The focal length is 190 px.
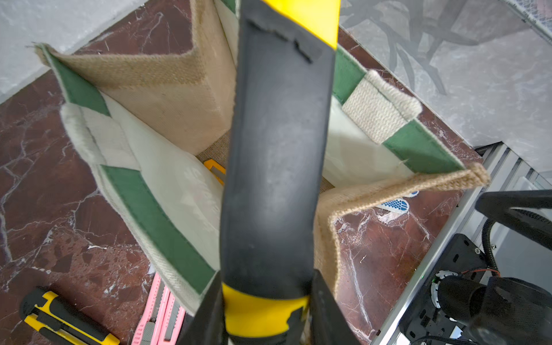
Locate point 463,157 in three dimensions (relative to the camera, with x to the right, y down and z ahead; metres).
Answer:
(0.389, -0.028, 0.396)

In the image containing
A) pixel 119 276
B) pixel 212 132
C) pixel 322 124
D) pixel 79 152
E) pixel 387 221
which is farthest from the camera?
pixel 387 221

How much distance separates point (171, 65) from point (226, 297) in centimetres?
13.7

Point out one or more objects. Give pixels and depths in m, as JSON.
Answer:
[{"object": "black-and-yellow art knife", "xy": [277, 150], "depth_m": 0.059}, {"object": "yellow-black knife", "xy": [66, 319], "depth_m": 0.268}]

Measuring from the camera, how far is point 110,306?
11.38 inches

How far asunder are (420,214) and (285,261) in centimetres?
40.3

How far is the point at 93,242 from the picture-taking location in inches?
11.89

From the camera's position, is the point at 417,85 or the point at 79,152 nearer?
the point at 79,152

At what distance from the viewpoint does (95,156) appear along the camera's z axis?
0.106m

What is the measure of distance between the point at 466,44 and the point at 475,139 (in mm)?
207

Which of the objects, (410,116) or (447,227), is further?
(447,227)

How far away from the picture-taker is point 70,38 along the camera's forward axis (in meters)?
0.362

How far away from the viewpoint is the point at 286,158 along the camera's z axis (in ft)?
0.198

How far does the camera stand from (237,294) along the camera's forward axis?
0.070 m

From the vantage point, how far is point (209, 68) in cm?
15.7

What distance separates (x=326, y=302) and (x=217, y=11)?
0.220 metres

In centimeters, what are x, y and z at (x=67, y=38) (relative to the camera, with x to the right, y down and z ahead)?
(-38.7, -23.3, 36.1)

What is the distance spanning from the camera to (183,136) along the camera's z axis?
245mm
